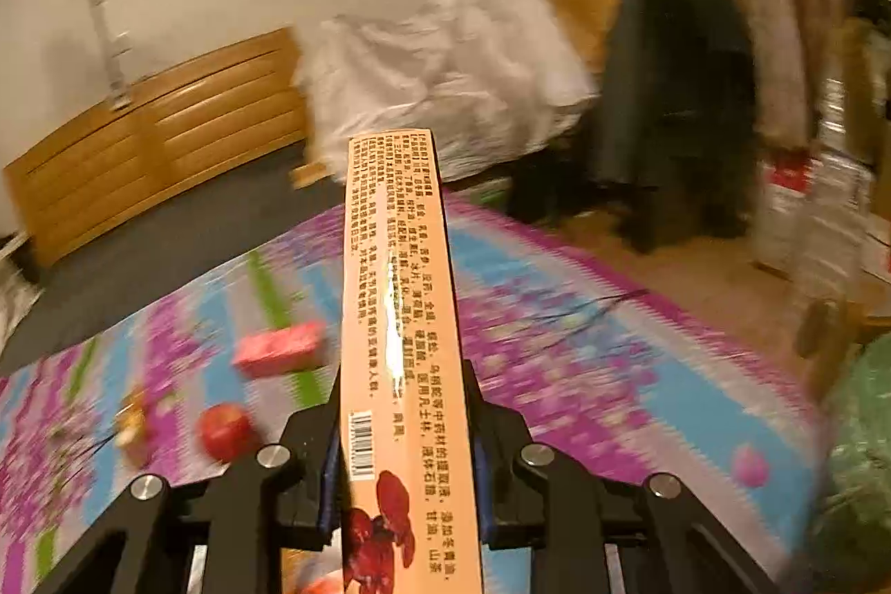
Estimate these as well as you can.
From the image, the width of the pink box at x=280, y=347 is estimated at 7 cm.
